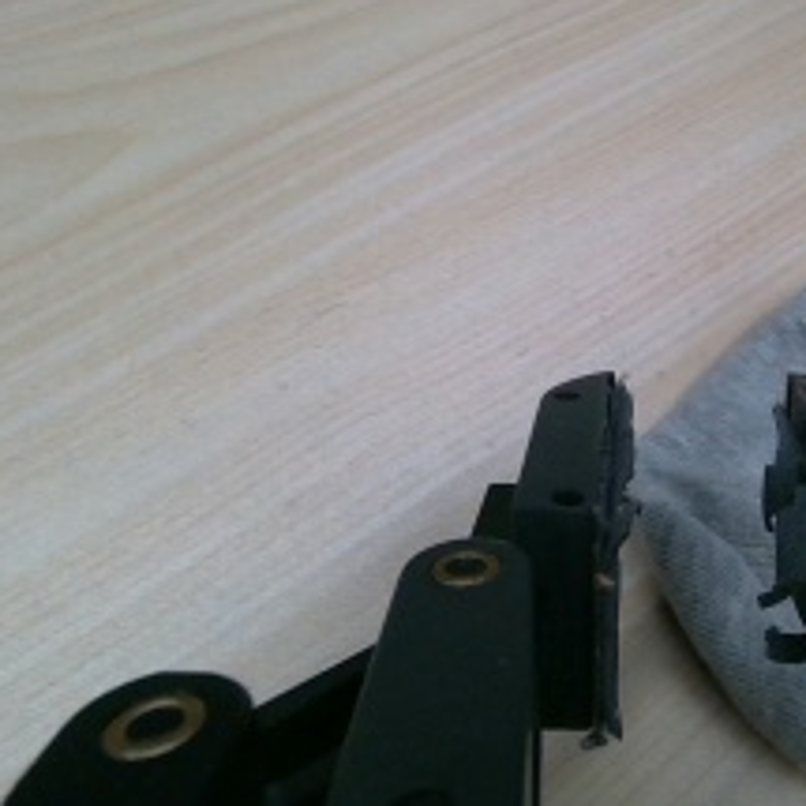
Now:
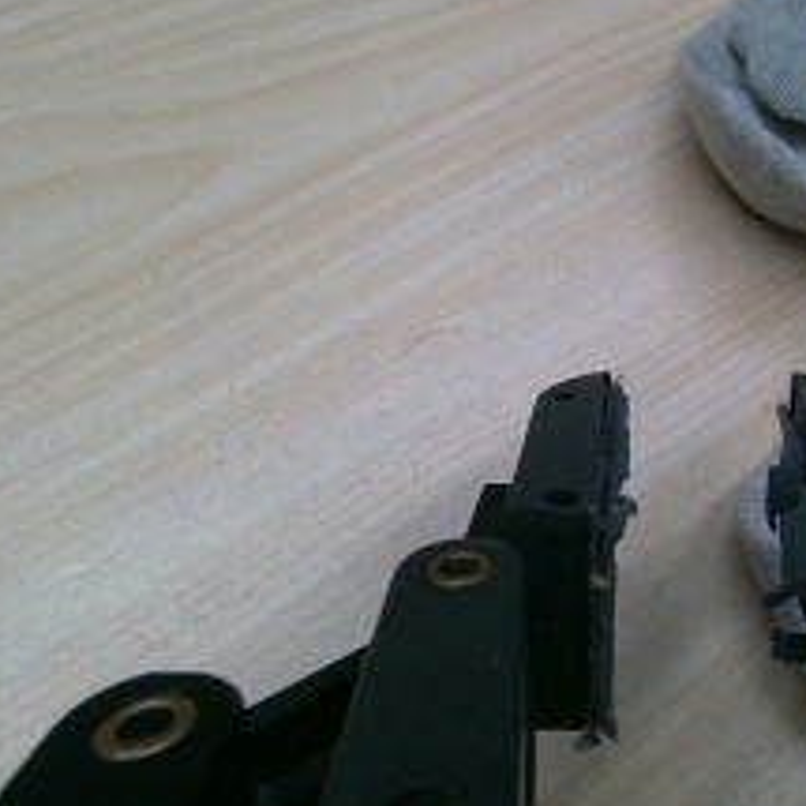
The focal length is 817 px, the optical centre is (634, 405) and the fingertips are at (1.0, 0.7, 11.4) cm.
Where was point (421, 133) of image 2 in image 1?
[330, 111]
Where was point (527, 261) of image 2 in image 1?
[429, 236]
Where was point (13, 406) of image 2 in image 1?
out of view
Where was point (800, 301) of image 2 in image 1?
[697, 272]
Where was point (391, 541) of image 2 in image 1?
[286, 507]
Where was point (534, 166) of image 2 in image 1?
[442, 144]
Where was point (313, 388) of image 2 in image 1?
[213, 361]
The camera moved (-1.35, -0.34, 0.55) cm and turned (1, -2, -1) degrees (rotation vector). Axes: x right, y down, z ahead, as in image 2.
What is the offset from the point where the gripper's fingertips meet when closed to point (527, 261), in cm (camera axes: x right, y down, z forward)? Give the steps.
Same point in image 1: (429, 236)
Lens distortion: small
With the camera's turn undone = (429, 236) rotated by (-1, 2, 1) degrees = (463, 249)
Disparity in x = 463 - 527 = -64 px
Pixels from centre = 463 - 634 = -171 px
Depth = (focal length * move right - pixels from centre * move ahead) / disparity = (817 * (-1.35) - (-171) * 0.55) / (-64) = (-1102.95 - (-94.05)) / (-64) = -1008.9 / (-64) = 15.8 cm
Right of the camera = (x - centre x) * depth / focal length = (527 - 634) * 15.8 / 817 = -2.1 cm
Down from the camera = (y - centre y) * depth / focal length = (261 - 405) * 15.8 / 817 = -2.8 cm
From the fingertips = (right, down, depth) - fingertips = (-2.1, -2.8, 15.8) - (1.0, 0.7, 11.4) = (-3.1, -3.5, 4.4) cm
Between the fingers? no
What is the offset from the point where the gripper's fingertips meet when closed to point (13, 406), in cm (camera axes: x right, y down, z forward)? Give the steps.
Same point in image 1: out of view, so can't triangulate
Depth: about 12.8 cm
Right of the camera = (x - centre x) * depth / focal length = (13 - 634) * 12.8 / 817 = -9.7 cm
Down from the camera = (y - centre y) * depth / focal length = (406 - 405) * 12.8 / 817 = 0.0 cm
From the fingertips = (right, down, depth) - fingertips = (-9.7, 0.0, 12.8) - (1.0, 0.7, 11.4) = (-10.7, -0.7, 1.4) cm
Between the fingers? no
